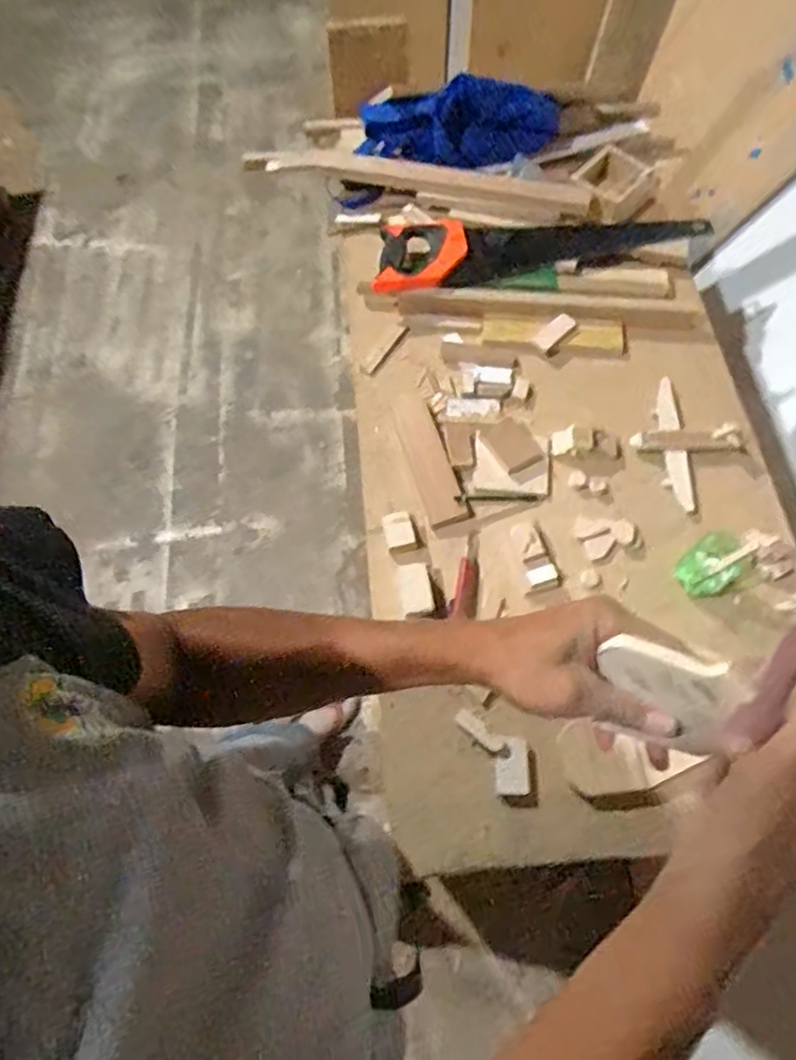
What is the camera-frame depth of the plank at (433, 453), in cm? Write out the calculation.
Edges: (402, 394), (451, 524)
True size parallel to the image plane ≈ 18.7 cm
Size in the image = sqrt((451 - 402)^2 + (524 - 394)^2) = 139 px
Focal length ≈ 630 px
Depth = focal length * true size / size in the image = 630 * 18.7 / 139 = 84.8 cm
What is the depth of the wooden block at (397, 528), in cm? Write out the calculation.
Edges: (399, 511), (399, 550)
True size parallel to the image plane ≈ 4.9 cm
Size in the image = 550 - 511 = 39 px
Depth = focal length * true size / size in the image = 630 * 4.9 / 39 = 79.2 cm
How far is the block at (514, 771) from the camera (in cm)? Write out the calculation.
Edges: (510, 737), (514, 798)
True size parallel to the image plane ≈ 6.7 cm
Size in the image = sqrt((514 - 510)^2 + (798 - 737)^2) = 61 px
Depth = focal length * true size / size in the image = 630 * 6.7 / 61 = 69.2 cm
